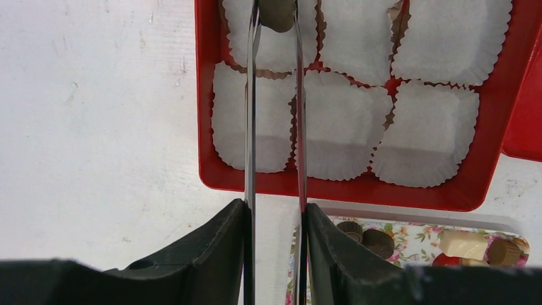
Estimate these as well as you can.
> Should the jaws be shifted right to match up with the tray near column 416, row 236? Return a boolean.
true
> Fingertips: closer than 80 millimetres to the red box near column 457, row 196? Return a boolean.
false
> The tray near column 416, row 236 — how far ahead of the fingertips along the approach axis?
0.055 metres ahead.
